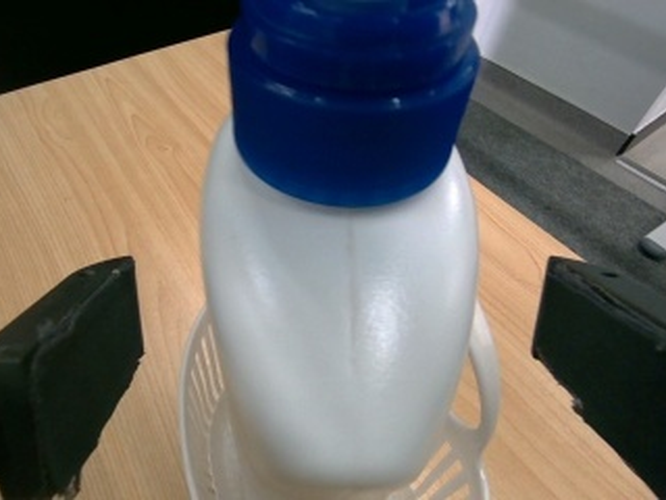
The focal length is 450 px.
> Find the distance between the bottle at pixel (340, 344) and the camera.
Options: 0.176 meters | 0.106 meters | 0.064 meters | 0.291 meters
0.064 meters
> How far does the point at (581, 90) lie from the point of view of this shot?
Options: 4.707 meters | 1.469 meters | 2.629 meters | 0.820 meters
1.469 meters
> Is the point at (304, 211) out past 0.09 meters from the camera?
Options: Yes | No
No
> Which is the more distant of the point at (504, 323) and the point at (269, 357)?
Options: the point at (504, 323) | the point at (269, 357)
the point at (504, 323)
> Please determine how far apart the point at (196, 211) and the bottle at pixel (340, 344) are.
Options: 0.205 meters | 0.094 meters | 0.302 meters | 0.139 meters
0.302 meters
